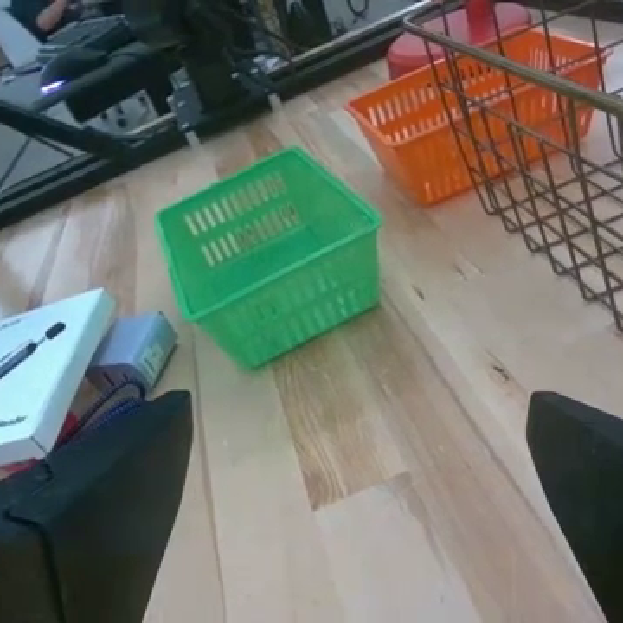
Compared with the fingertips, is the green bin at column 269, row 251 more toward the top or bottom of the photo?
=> The green bin at column 269, row 251 is nearer the top of the photo than the fingertips.
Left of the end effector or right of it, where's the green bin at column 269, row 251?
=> Pretty sure it's left.
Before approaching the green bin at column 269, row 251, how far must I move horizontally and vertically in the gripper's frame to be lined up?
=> Move the gripper 4.0 cm left and 4.6 cm down.
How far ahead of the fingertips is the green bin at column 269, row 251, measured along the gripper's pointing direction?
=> Roughly 30.7 cm.
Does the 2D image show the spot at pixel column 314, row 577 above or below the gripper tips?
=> In the 2D image, the spot at pixel column 314, row 577 is below the gripper tips.
